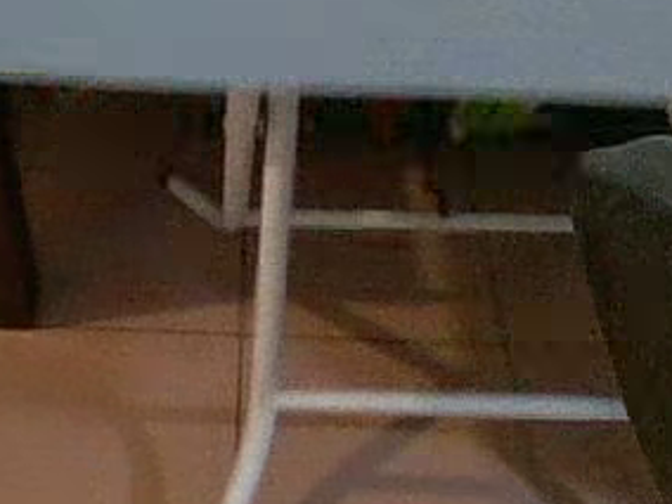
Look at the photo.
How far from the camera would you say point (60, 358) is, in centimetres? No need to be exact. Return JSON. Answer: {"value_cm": 99}
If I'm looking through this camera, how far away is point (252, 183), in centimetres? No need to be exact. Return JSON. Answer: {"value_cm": 92}
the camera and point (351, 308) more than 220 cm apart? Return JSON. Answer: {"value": false}
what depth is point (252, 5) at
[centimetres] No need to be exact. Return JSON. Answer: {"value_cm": 22}
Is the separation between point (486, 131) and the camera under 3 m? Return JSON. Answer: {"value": true}
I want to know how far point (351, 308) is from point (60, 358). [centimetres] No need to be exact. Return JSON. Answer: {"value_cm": 31}
